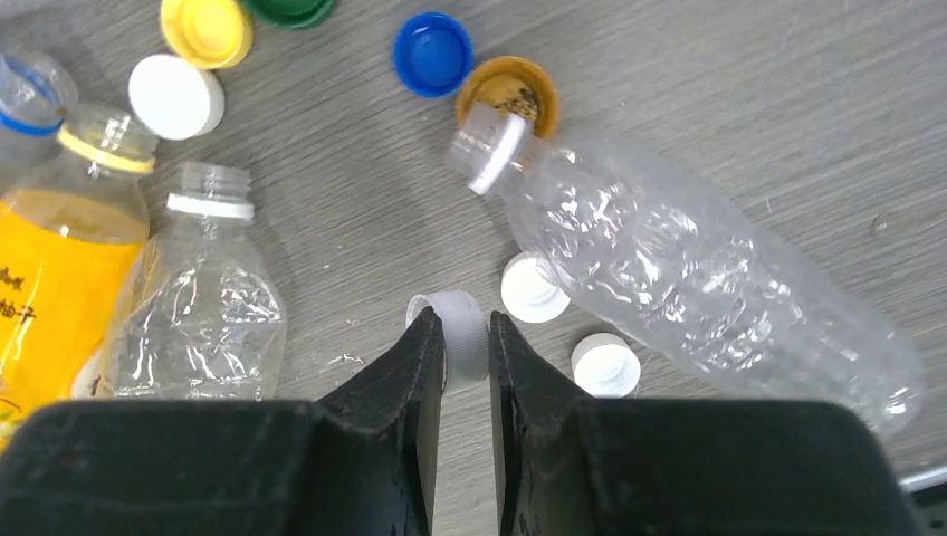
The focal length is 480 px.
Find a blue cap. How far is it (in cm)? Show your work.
Position in the image: (432, 41)
Edges: (393, 54), (472, 54)
Size in the image = 472 − 393 = 79 px
True size ≈ 3.1 cm
Depth = focal length × true size / size in the image = 480 × 3.1 / 79 = 18.8 cm
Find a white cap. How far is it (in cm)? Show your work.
Position in the image: (175, 92)
Edges: (156, 133), (191, 66)
Size in the image = √((191 − 156)² + (133 − 66)²) = 76 px
True size ≈ 3.0 cm
Depth = focal length × true size / size in the image = 480 × 3.0 / 76 = 18.9 cm
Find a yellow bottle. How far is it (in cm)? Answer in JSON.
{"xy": [74, 209], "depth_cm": 17.8}
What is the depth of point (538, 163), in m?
0.175
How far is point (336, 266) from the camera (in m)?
0.225
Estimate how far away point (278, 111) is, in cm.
20.3
